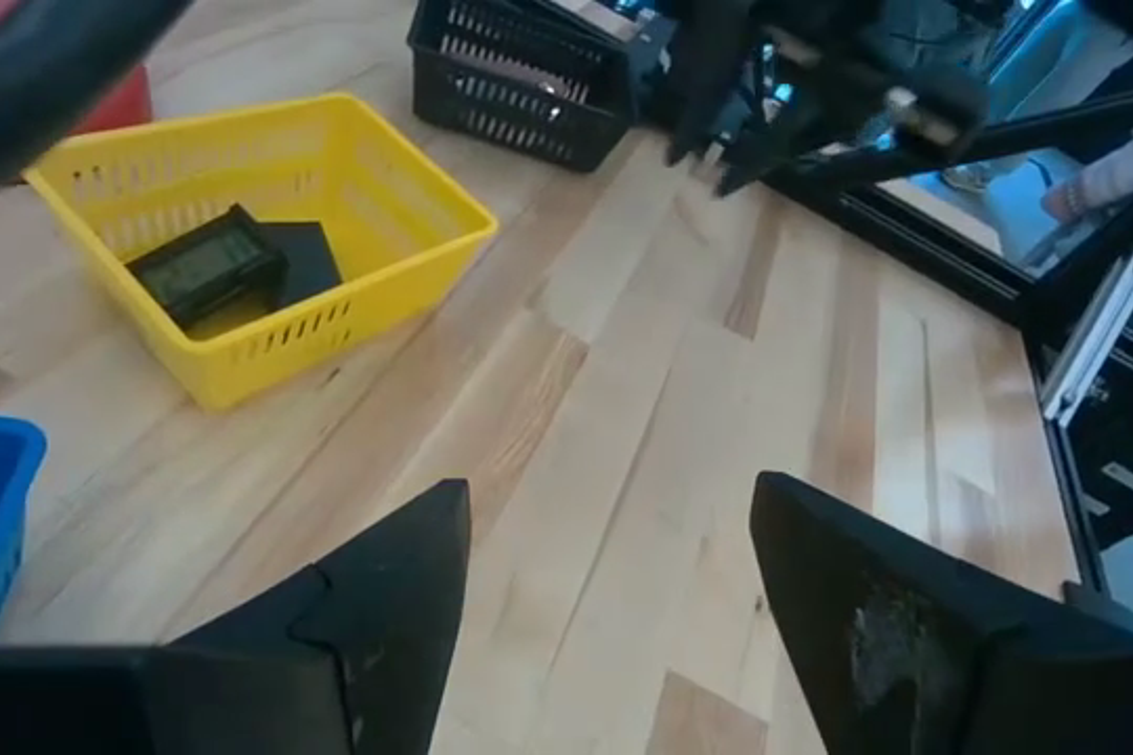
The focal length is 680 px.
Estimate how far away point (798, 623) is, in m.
0.091
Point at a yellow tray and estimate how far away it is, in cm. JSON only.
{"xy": [389, 177], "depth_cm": 33.9}
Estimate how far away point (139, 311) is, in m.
0.234
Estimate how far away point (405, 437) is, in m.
0.294
